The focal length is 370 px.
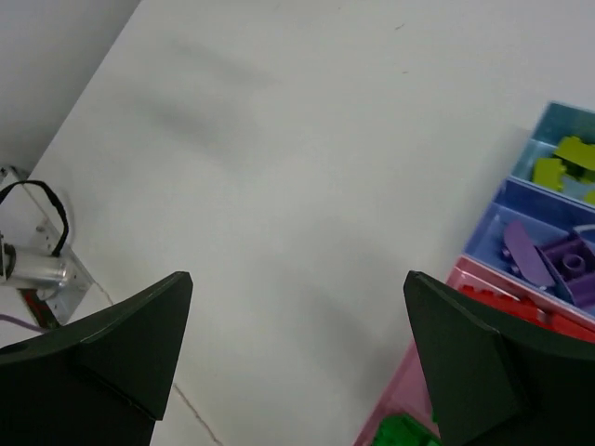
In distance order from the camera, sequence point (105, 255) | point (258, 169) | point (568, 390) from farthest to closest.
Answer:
point (105, 255) → point (258, 169) → point (568, 390)

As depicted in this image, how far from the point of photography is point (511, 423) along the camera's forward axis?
0.250ft

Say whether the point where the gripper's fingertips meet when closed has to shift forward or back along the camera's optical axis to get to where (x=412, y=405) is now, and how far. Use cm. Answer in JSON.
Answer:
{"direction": "forward", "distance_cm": 20.1}

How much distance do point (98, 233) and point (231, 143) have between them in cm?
28.3

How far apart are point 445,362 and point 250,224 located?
391 millimetres

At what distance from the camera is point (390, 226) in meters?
0.40

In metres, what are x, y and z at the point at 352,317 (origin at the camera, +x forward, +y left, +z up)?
(0.397, -0.053, -0.097)

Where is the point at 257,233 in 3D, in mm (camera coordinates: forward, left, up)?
(474, 61, -8)

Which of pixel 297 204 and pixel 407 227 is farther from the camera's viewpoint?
pixel 297 204

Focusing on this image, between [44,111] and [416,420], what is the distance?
916mm

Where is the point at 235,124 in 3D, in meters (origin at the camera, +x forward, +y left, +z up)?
(0.536, 0.101, 0.152)

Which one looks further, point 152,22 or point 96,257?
point 152,22

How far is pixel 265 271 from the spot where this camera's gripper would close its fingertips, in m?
0.31

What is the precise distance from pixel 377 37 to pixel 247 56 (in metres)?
0.20

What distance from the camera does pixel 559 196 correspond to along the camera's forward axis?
28.2 cm

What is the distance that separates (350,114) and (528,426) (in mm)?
427

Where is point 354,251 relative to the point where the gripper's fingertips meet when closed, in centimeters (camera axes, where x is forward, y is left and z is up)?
(26.5, -6.0, -0.5)

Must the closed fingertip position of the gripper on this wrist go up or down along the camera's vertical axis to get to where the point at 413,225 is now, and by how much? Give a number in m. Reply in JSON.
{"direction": "up", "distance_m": 0.024}

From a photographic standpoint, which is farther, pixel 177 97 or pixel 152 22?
pixel 152 22

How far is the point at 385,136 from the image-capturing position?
1.418 ft

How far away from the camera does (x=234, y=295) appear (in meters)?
0.47

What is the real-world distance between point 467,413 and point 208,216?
46.0 cm

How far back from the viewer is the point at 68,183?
2.222 ft

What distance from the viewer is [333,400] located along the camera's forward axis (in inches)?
15.12

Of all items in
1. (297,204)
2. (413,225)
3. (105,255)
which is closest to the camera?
(413,225)

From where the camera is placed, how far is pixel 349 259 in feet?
1.36

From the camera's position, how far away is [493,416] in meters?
0.08
